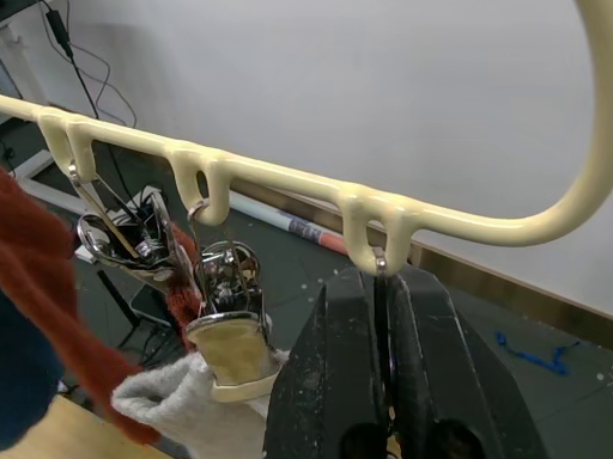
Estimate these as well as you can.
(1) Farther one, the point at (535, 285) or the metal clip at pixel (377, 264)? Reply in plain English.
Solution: Farther: the point at (535, 285)
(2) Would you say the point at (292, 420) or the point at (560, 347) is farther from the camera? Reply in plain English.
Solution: The point at (560, 347), I'd say.
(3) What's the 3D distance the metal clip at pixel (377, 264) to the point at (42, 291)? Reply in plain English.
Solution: The distance is about 0.169m.
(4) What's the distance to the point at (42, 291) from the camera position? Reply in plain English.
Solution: Approximately 0.202m.
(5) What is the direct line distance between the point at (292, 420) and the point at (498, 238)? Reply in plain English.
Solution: Close to 0.048m.
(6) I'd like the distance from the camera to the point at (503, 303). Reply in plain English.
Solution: Close to 1.071m.
